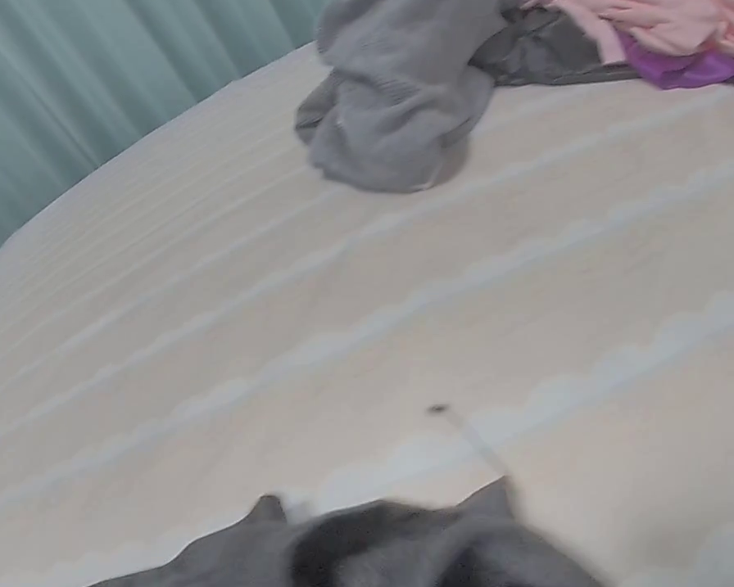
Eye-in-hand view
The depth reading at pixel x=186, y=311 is 0.284 m.
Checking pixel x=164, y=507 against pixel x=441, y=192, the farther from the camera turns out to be pixel x=441, y=192.
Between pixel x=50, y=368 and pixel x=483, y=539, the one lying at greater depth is pixel x=50, y=368.
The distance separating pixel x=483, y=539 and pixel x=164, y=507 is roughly 0.147 m.
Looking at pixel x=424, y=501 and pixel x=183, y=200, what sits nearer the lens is pixel x=424, y=501.
